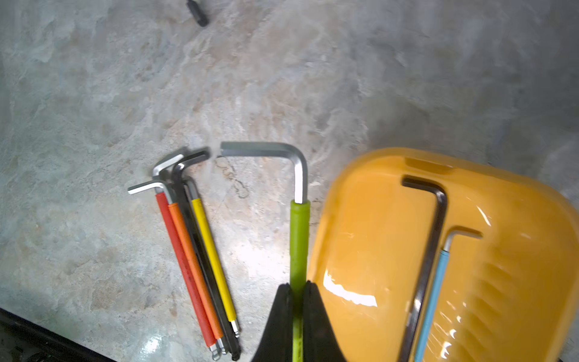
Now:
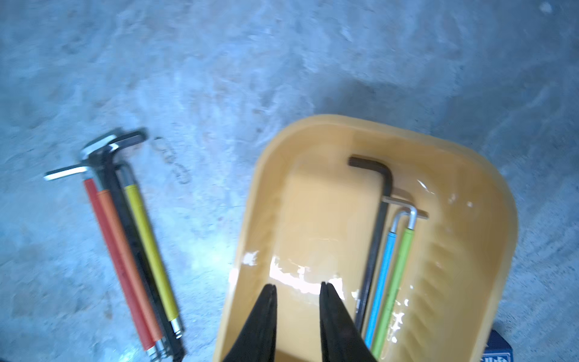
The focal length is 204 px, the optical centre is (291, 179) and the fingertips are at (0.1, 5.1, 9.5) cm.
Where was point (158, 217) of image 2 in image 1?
[219, 227]
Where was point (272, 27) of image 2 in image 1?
[328, 54]
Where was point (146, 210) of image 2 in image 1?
[208, 221]
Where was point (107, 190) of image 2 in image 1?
[176, 203]
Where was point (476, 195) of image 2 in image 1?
[539, 222]
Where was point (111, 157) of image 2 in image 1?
[180, 174]
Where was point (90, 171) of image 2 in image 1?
[162, 186]
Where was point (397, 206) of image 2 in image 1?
[451, 226]
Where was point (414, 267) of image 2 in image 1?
[467, 285]
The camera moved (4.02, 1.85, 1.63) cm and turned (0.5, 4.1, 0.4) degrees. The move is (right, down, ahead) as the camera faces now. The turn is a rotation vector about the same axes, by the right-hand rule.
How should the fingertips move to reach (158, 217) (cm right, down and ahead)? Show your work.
Same point in image 1: (219, 227)
Lens distortion: small
Corrected for the turn = (219, 227) rotated by (-0.5, -4.1, -0.4) degrees = (202, 231)
Disparity in x = 202 - 158 = 44 px
Pixels from centre = 202 - 291 = -89 px
Depth = (focal length · move right - pixels from centre · move ahead) / disparity = (204 · 4.02 - (-89) · 1.63) / 44 = (820.08 - (-145.07)) / 44 = 965.15 / 44 = 21.9 cm
Right of the camera ≈ -14.3 cm
Down from the camera ≈ 3.8 cm
Offset = (right, down, depth) - fingertips = (-14.3, 3.8, 21.9) - (0.1, 5.1, 9.5) = (-14.4, -1.3, 12.4) cm
Would the fingertips close on that exact spot? no
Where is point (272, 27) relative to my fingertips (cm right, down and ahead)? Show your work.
Same point in image 1: (328, 54)
Lens distortion: small
Corrected for the turn = (328, 54) rotated by (-0.5, -4.1, -0.4) degrees = (312, 57)
Disparity in x = 312 - 272 = 40 px
Pixels from centre = 312 - 291 = 21 px
Depth = (focal length · move right - pixels from centre · move ahead) / disparity = (204 · 4.02 - 21 · 1.63) / 40 = (820.08 - 34.23) / 40 = 785.85 / 40 = 19.6 cm
Right of the camera ≈ -1.8 cm
Down from the camera ≈ -13.7 cm
Offset = (right, down, depth) - fingertips = (-1.8, -13.7, 19.6) - (0.1, 5.1, 9.5) = (-1.9, -18.8, 10.1) cm
Would the fingertips close on that exact spot? no
